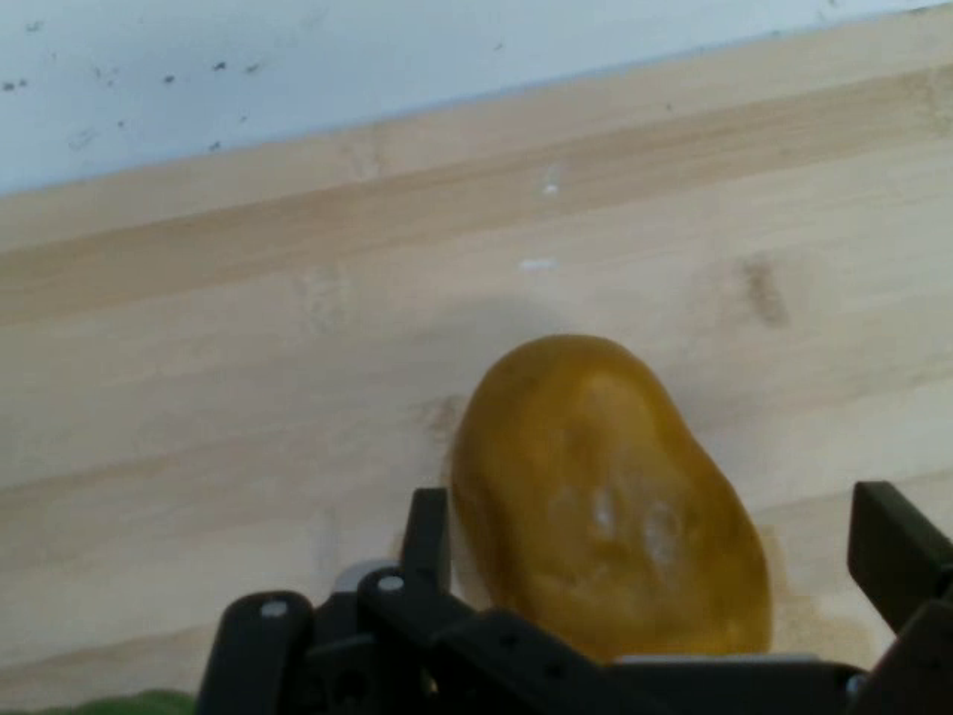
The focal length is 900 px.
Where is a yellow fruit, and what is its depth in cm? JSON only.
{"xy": [606, 529], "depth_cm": 19.3}
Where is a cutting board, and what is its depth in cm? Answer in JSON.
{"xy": [249, 338], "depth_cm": 26.8}
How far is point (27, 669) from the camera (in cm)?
24.3
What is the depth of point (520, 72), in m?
0.312
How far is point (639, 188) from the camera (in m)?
0.278
